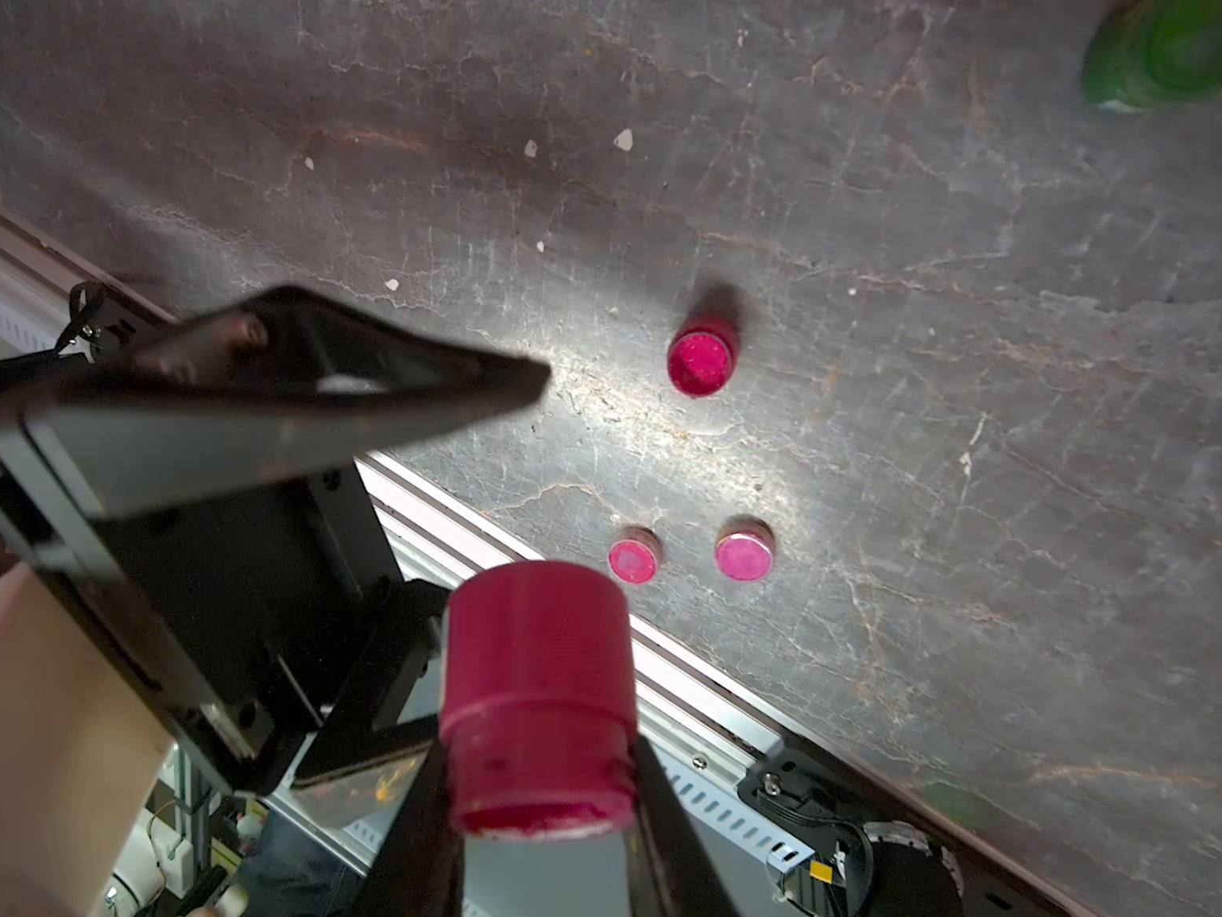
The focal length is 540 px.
depth of the small pink paint jar at pixel (535, 662) - 8.2 cm
the small pink paint jar at pixel (535, 662) width (real) - 3.1 cm
